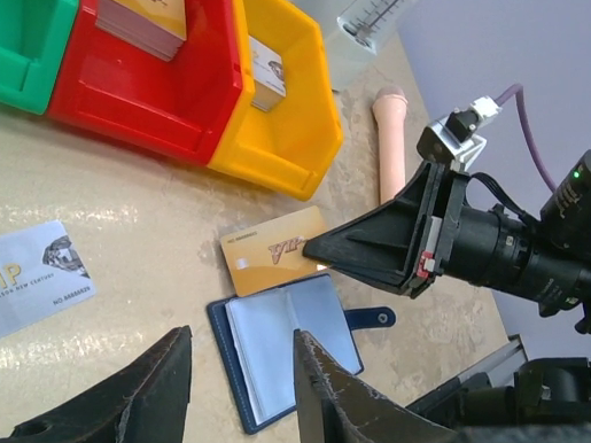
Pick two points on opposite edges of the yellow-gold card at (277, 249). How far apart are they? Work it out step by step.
Actual span: about 5.2 cm
Endpoints: (268, 221), (289, 282)
Apparent span = sqrt((289 - 268)^2 + (282 - 221)^2) = 65 px
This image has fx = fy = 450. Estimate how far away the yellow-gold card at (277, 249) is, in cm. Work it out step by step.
Distance = focal length * actual span / apparent span = 450 * 5.2 / 65 = 36.0 cm
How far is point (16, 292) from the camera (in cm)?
25.4
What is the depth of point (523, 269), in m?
0.321
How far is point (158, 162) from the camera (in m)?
0.354
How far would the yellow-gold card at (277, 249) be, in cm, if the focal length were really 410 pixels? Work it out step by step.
Distance = focal length * actual span / apparent span = 410 * 5.2 / 65 = 32.8 cm
